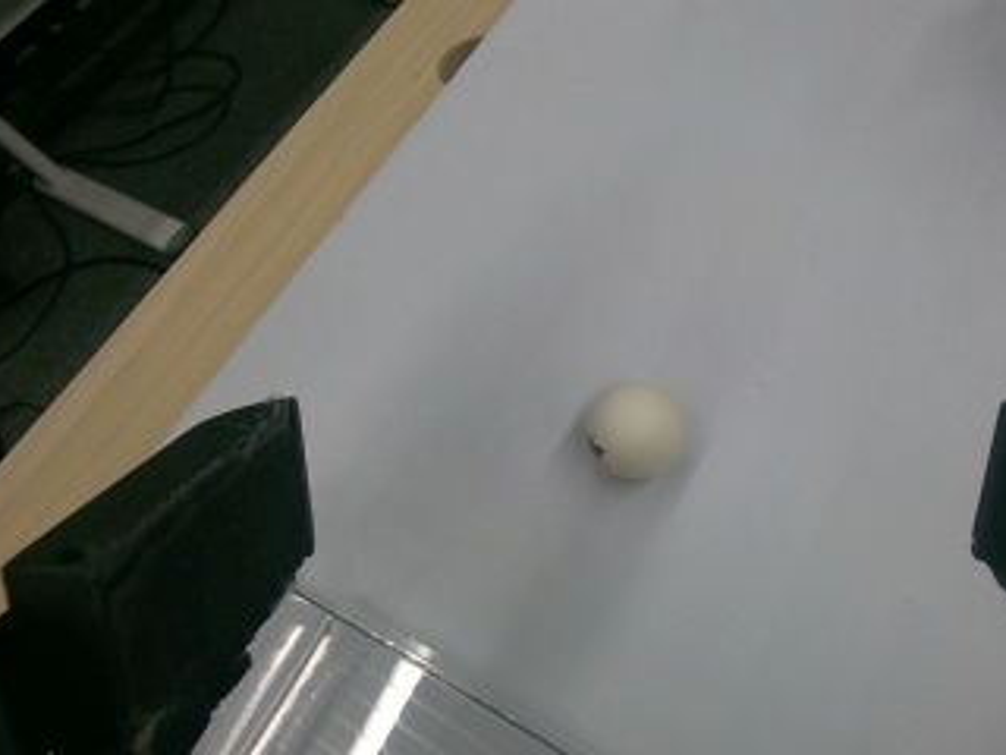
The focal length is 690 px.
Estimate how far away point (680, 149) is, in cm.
37.5
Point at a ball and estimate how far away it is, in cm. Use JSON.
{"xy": [639, 432], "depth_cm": 27.3}
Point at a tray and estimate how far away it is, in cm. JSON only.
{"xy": [372, 693], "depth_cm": 27.8}
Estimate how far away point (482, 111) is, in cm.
40.7
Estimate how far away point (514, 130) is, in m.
0.398
